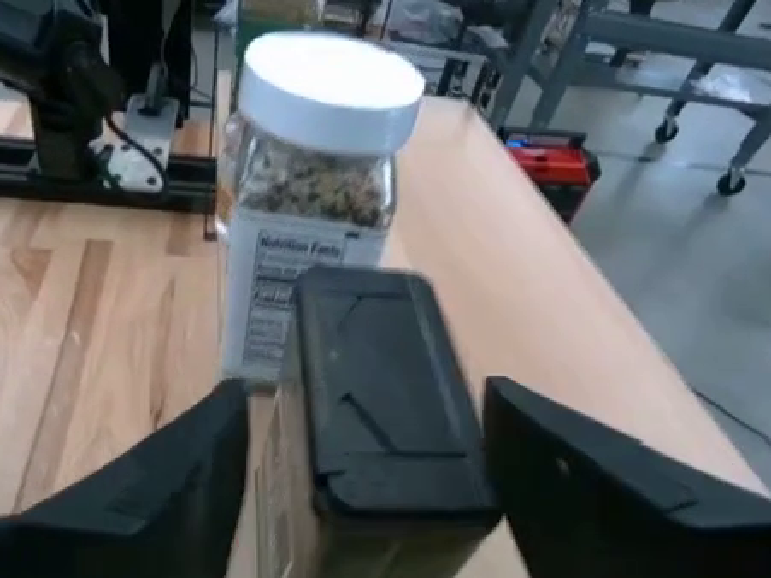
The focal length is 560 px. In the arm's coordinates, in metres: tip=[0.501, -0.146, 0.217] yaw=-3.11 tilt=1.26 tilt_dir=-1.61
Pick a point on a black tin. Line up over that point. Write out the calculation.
Black tin: at (383, 402)
Where the gripper would land: (372, 403)
Offset right in the image: about -0.002 m
Offset up in the image: about -0.010 m
Image right, in the arm's axes = (cos(yaw), sin(yaw)) = (cos(-3.11), sin(-3.11)) = (-1.000, -0.032)
Image up, in the arm's axes = (-sin(yaw), cos(yaw)) = (0.032, -1.000)
Move = offset right * image right + offset up * image up = -0.002 * (-1.000, -0.032) + (-0.010) * (0.032, -1.000) = (0.002, 0.010) m
Target = tip + move = (0.501, -0.146) + (0.002, 0.010) = (0.503, -0.136) m
Distance to move = sqrt(0.002^2 + 0.010^2) = 0.010 m
Lined up already (within 0.02 m)? 0.010 < 0.02, so yes
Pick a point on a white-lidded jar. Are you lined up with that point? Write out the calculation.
White-lidded jar: at (306, 188)
Where the gripper would land: (372, 403)
Offset right in the image: about -0.017 m
Offset up in the image: about 0.053 m
Image right, in the arm's axes = (cos(yaw), sin(yaw)) = (cos(-3.11), sin(-3.11)) = (-1.000, -0.032)
Image up, in the arm's axes = (-sin(yaw), cos(yaw)) = (0.032, -1.000)
Move = offset right * image right + offset up * image up = -0.017 * (-1.000, -0.032) + 0.053 * (0.032, -1.000) = (0.019, -0.052) m
Target = tip + move = (0.501, -0.146) + (0.019, -0.052) = (0.520, -0.198) m
Distance to move = sqrt(0.019^2 + (-0.052)^2) = 0.055 m
Lined up (within 0.02 m)? 0.055 >= 0.02, so no
